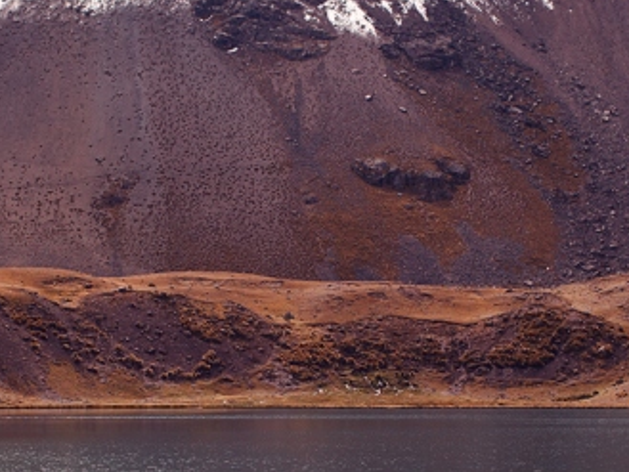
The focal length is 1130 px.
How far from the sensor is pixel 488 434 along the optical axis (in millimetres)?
68287

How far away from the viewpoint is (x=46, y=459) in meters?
48.4

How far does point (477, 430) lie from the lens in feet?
238

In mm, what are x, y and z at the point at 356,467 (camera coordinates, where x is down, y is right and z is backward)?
(9623, 1744, -46147)

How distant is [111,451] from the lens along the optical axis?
176 feet

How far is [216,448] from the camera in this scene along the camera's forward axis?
57271 mm

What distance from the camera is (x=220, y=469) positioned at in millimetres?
44853

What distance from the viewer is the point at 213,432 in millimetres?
71699

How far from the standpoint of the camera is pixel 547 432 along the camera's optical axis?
69739 mm

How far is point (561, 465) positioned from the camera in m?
46.2
